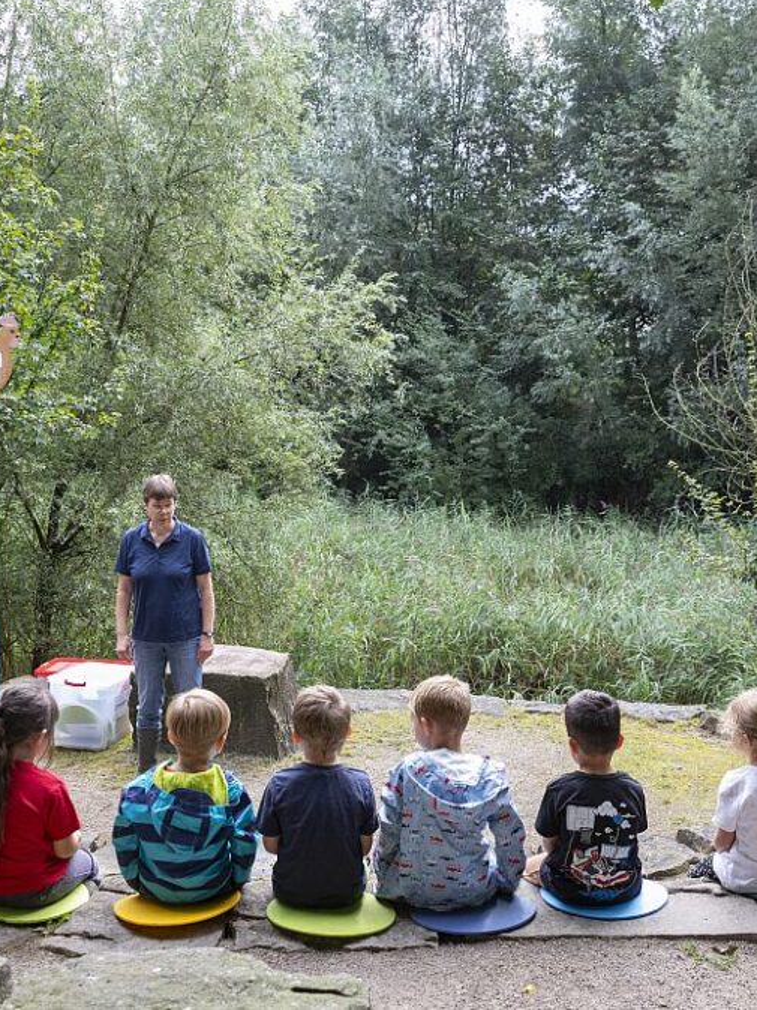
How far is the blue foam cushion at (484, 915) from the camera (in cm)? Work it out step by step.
Opposite edges: (419, 926), (537, 907)
Actual size ≈ 34.2 cm
Size in the image = √((537 − 419)² + (926 − 907)²) = 120 px
Focal length ≈ 1090 px
Distance = focal length × actual size ÷ size in the image = 1090 × 34.2 ÷ 120 = 310.6 cm
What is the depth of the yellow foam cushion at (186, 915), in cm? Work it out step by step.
Opposite edges: (112, 910), (236, 907)
Actual size ≈ 35.3 cm
Size in the image = √((236 − 112)² + (910 − 907)²) = 124 px
Distance = focal length × actual size ÷ size in the image = 1090 × 35.3 ÷ 124 = 310.3 cm
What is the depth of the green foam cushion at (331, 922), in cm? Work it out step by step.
Opposite edges: (269, 922), (396, 912)
Actual size ≈ 36.3 cm
Size in the image = √((396 − 269)² + (922 − 912)²) = 127 px
Distance = focal length × actual size ÷ size in the image = 1090 × 36.3 ÷ 127 = 311.6 cm
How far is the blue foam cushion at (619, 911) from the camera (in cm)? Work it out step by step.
Opposite edges: (544, 902), (669, 892)
Actual size ≈ 36.9 cm
Size in the image = √((669 − 544)² + (902 − 892)²) = 125 px
Distance = focal length × actual size ÷ size in the image = 1090 × 36.9 ÷ 125 = 321.8 cm
